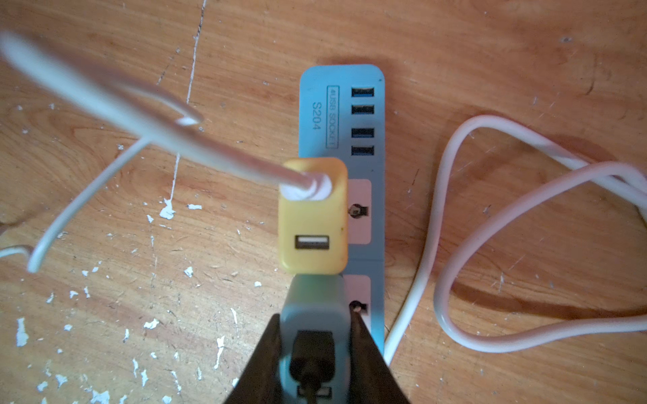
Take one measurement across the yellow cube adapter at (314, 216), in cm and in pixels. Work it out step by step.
Actual size ≈ 2.8 cm
Edges: (278, 216), (348, 216)
Apparent size = 348 − 278 = 70 px
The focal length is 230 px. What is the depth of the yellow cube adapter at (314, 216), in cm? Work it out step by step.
Depth = focal length × actual size / apparent size = 230 × 2.8 / 70 = 9.2 cm
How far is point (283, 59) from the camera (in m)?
0.164
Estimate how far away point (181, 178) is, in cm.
16.6
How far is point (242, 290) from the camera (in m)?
0.160
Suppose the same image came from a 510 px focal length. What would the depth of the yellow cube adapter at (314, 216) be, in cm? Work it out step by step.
Depth = focal length × actual size / apparent size = 510 × 2.8 / 70 = 20.4 cm
